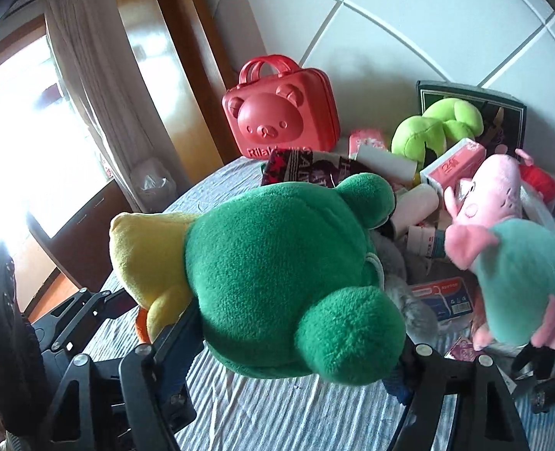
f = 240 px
Depth order question: does the point at [162, 372] come after the point at [131, 107] going away from the camera?
=> No
Is the point at [220, 313] located more distant from the camera compared to the point at [272, 411]?
=> No
closest to cam between the point at [301, 276] and the point at [432, 161]?
=> The point at [301, 276]
What's the distance between the point at [404, 387] and the point at [162, 372]? Round it. Spell it out.
=> Eight centimetres
Can you estimate how far the point at [272, 411] is from the point at [432, 161]? Round it. Spell it out.
=> Forty centimetres
Where along the depth axis is the point at [404, 387], counting from the camera? Round it. Spell it out.
=> Six centimetres
The point at [131, 107] from the point at [301, 276], distance? Round it. Spell it out.
=> One hundred sixty-nine centimetres
